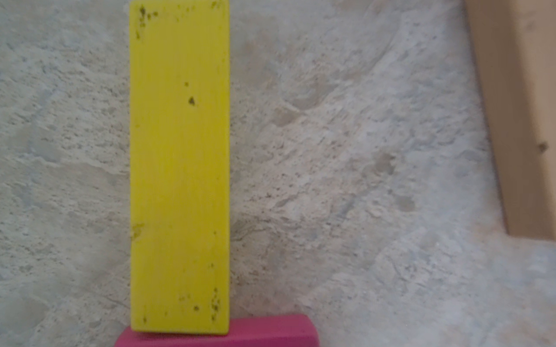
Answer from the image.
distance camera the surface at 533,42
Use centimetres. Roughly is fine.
9 centimetres
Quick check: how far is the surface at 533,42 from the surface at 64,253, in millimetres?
142 millimetres
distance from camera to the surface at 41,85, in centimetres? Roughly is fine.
8 centimetres
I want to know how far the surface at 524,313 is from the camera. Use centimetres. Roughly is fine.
10 centimetres
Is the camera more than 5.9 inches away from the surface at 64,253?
nope
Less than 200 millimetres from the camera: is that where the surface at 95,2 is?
yep
